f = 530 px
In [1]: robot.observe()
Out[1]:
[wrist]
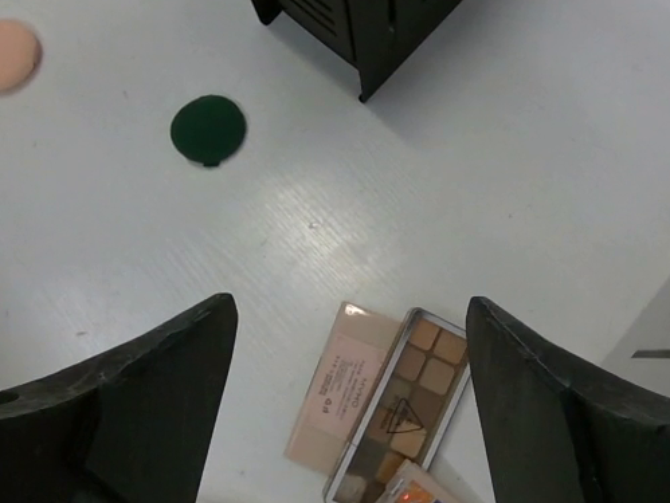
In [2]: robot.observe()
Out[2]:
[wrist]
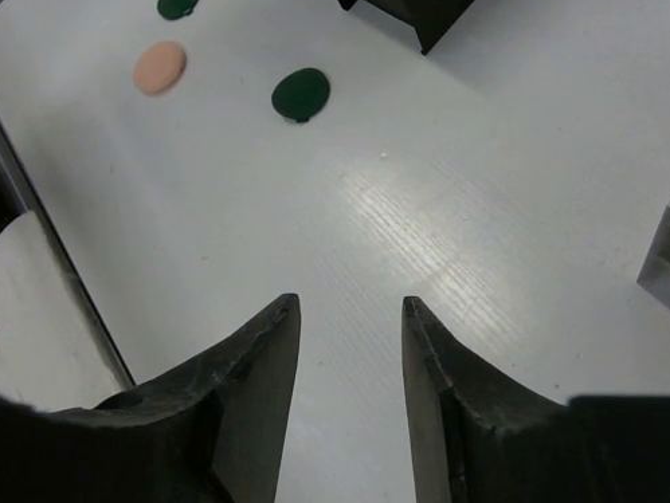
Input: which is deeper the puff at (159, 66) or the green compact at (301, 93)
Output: puff
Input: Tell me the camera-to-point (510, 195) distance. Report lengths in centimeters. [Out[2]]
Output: 36.7
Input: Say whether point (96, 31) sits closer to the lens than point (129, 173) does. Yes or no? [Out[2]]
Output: No.
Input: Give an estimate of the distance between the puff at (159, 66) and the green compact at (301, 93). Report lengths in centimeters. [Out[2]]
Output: 18.6
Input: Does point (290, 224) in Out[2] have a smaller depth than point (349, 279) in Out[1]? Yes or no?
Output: No.
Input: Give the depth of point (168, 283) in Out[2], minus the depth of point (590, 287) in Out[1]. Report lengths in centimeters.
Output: 13.4
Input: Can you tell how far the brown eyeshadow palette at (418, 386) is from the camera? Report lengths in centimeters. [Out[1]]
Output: 32.2
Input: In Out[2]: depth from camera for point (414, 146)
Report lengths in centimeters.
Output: 41.0
